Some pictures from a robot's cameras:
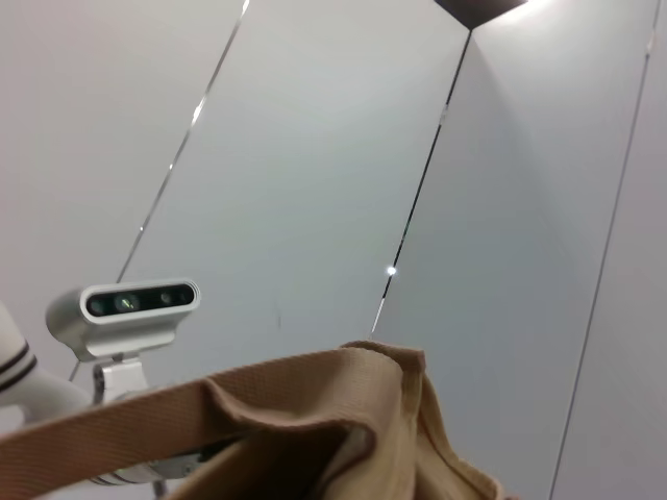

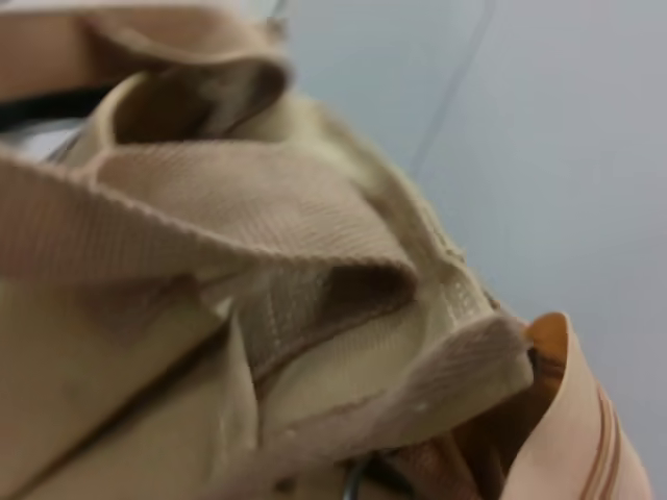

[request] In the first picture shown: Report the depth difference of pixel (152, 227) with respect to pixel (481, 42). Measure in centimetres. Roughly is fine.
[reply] -31 cm
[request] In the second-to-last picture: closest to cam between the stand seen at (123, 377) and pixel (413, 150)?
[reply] The stand seen at (123, 377)
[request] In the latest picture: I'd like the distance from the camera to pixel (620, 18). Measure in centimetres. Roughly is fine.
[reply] 67 cm
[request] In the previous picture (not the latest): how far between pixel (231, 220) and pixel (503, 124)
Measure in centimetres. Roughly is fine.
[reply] 46 cm
